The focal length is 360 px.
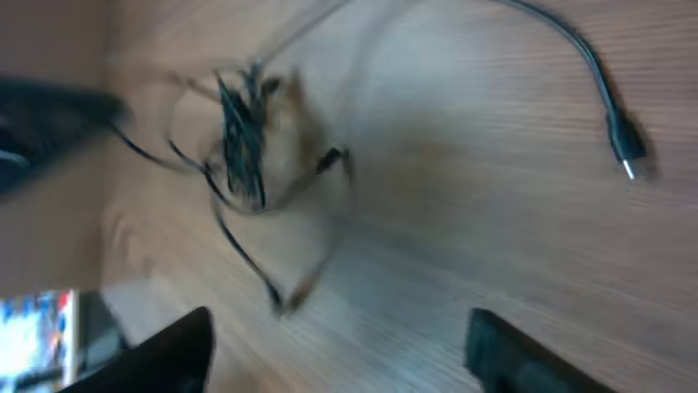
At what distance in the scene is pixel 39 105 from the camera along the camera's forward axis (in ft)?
0.61

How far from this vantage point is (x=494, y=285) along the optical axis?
18.1cm

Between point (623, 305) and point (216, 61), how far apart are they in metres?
0.40

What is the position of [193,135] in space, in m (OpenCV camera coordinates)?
(-0.184, -0.072, 0.428)

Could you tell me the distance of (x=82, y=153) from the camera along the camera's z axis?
72.5 centimetres

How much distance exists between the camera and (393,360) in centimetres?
22.7

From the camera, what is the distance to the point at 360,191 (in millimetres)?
244

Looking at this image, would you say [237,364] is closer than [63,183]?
Yes

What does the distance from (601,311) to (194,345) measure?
0.526 ft

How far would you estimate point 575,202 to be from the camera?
0.510 ft

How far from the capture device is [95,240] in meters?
0.77

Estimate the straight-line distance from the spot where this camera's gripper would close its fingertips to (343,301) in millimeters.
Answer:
168

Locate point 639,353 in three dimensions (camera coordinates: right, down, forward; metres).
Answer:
(0.119, 0.064, 0.141)

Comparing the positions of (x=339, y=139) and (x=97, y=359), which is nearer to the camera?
(x=339, y=139)

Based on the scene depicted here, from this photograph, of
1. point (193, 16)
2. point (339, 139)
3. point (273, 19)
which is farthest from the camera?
point (193, 16)

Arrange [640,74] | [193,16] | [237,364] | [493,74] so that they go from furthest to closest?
[193,16]
[237,364]
[493,74]
[640,74]

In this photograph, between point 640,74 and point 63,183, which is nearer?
point 640,74

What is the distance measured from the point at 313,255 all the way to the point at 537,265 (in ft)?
0.53

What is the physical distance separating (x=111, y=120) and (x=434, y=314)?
0.728 ft

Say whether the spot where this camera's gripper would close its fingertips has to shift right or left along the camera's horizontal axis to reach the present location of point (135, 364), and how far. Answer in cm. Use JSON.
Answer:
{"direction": "left", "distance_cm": 3.7}

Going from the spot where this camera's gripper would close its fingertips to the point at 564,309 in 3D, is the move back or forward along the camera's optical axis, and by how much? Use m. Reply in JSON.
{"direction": "forward", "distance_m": 0.065}

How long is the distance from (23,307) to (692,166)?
229.7cm

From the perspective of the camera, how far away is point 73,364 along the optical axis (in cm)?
166.5

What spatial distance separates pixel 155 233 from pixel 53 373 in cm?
185.3

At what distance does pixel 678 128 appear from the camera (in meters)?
0.13

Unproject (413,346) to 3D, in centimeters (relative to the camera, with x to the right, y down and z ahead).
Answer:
(4.2, 9.2, 21.6)

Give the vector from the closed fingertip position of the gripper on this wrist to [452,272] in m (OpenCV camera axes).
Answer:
(0.060, 0.008, 0.103)
